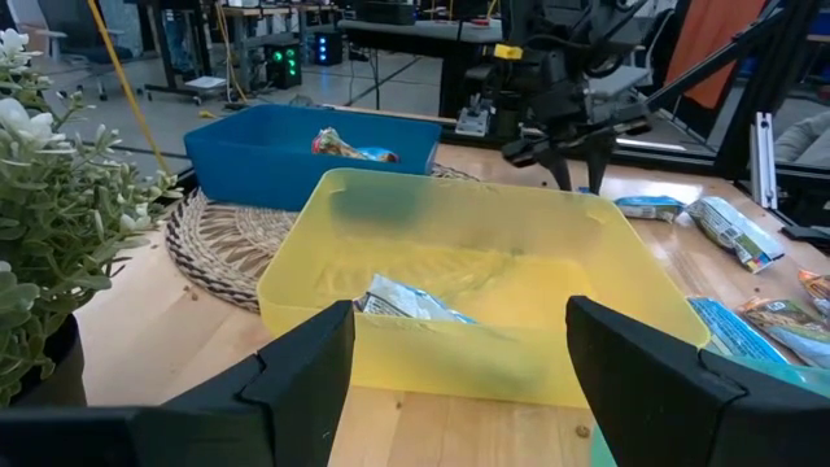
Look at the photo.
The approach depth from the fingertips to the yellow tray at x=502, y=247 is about 29 cm.
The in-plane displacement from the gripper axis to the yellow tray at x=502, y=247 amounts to 7 cm right and 10 cm down.
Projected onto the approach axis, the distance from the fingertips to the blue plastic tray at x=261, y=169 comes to 33 cm.
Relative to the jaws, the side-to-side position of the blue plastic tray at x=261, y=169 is 17 cm left.
